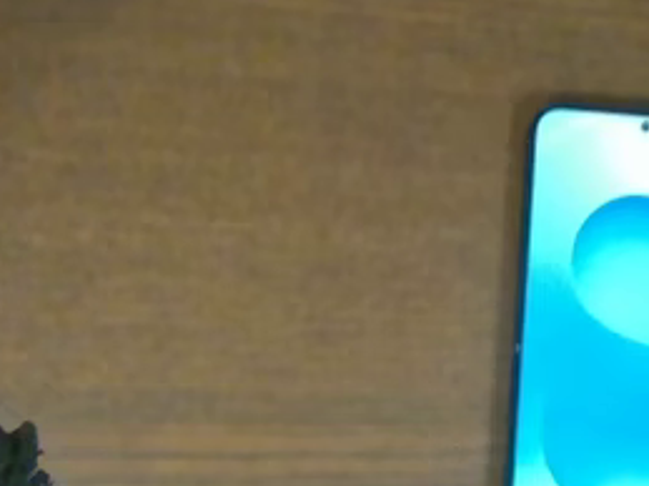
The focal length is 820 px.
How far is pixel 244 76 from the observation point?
0.907 ft

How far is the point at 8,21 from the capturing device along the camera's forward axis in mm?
284

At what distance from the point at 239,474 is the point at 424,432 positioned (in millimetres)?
60

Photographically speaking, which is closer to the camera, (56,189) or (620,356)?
(620,356)

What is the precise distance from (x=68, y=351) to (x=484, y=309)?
0.133m

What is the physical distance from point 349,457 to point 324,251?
0.066m

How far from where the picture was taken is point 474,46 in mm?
272

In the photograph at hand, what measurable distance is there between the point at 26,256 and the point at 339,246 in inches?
3.95

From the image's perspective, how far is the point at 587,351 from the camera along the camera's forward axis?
0.827 ft

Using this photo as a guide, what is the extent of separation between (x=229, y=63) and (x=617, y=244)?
14.2cm

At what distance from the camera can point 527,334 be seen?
0.255 metres

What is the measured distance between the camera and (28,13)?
284mm

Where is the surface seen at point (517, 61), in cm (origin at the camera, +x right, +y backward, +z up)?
(6.6, -27.0, 6.2)

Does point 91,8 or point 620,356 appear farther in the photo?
point 91,8

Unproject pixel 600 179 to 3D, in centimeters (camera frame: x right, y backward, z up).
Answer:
(9.0, -25.6, 2.1)

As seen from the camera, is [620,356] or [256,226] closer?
[620,356]

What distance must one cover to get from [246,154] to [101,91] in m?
0.053

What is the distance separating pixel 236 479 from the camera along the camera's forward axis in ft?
0.869

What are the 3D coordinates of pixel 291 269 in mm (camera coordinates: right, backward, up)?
(-9, -269, -8)

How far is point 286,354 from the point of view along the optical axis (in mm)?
267

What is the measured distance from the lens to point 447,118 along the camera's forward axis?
0.887 feet
